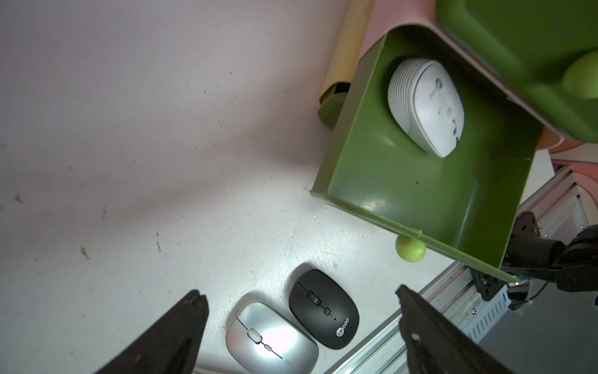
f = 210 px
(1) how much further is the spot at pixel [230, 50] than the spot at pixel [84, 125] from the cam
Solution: Approximately 4.7 cm.
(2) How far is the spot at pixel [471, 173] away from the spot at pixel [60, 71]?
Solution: Approximately 39.5 cm.
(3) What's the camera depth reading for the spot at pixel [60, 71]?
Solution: Approximately 18.6 cm.
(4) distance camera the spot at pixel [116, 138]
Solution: Approximately 19.7 cm.
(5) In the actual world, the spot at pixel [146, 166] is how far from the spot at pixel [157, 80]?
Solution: Approximately 8.3 cm.
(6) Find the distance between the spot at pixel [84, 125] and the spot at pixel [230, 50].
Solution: Approximately 15.6 cm.
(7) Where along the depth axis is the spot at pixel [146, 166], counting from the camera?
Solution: Approximately 20.4 cm.
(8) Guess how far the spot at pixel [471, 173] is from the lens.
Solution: Approximately 20.8 cm.
